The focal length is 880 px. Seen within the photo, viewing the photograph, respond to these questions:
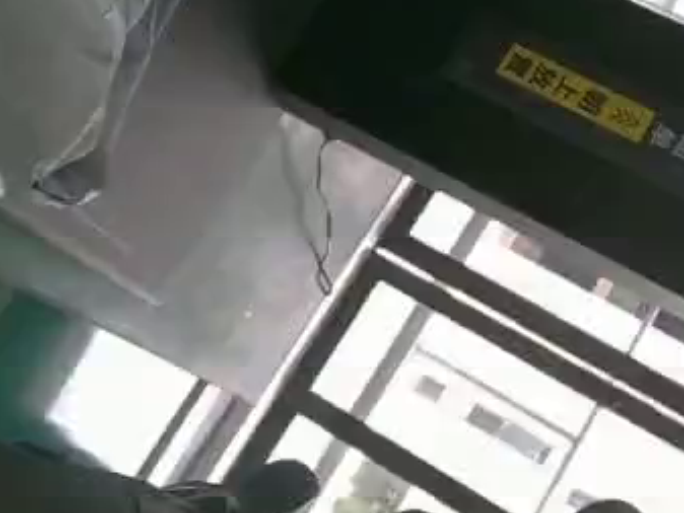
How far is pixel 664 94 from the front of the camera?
458 mm

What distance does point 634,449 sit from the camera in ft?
7.915

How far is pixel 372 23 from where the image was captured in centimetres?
51.1

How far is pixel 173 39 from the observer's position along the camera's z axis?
433mm

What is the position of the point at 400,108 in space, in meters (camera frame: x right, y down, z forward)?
(0.034, -0.081, 0.492)

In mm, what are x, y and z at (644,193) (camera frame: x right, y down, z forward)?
(157, -32, 445)

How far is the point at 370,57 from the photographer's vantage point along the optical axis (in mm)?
504

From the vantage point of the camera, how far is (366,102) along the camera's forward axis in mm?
498

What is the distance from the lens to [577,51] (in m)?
0.476

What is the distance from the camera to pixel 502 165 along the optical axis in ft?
1.536

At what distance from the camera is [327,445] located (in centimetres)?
246.6
